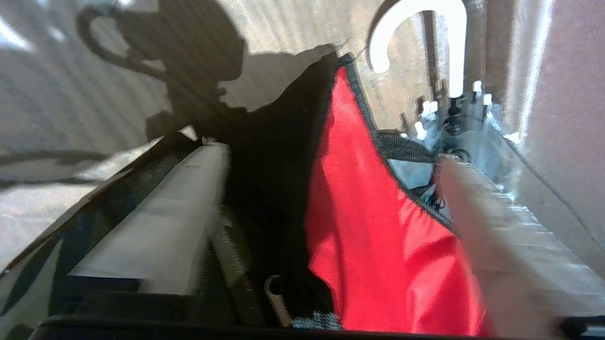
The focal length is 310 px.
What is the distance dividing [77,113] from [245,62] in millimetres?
106

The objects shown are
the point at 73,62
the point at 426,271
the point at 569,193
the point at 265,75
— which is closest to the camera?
the point at 73,62

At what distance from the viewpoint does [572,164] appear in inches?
12.51

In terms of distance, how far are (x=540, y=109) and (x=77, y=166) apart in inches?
15.55

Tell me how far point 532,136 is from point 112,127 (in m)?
0.399

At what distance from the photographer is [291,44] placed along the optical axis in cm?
22.5

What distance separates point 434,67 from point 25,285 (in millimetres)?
363

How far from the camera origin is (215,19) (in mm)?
190

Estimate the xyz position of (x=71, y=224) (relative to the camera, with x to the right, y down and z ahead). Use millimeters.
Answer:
(-142, 31, 187)

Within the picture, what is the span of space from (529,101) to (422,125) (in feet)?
0.335

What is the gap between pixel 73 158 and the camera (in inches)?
7.19

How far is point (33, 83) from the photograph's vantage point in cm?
16.0

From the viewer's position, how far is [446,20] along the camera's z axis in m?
0.264

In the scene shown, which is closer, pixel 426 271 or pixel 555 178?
pixel 426 271

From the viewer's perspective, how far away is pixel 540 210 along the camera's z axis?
1.381 feet

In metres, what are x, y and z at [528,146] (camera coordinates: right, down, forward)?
(0.257, -0.031, 0.348)

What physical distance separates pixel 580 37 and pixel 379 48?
14.6cm

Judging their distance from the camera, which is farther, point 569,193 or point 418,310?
point 569,193

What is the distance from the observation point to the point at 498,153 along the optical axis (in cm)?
36.6

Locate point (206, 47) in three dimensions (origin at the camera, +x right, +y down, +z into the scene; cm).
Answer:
(-6.2, -8.0, 19.5)

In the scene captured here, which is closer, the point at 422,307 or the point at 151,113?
the point at 151,113

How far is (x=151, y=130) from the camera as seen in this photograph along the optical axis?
19.9 centimetres

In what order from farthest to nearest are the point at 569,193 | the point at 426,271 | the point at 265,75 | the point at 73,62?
the point at 569,193 → the point at 426,271 → the point at 265,75 → the point at 73,62
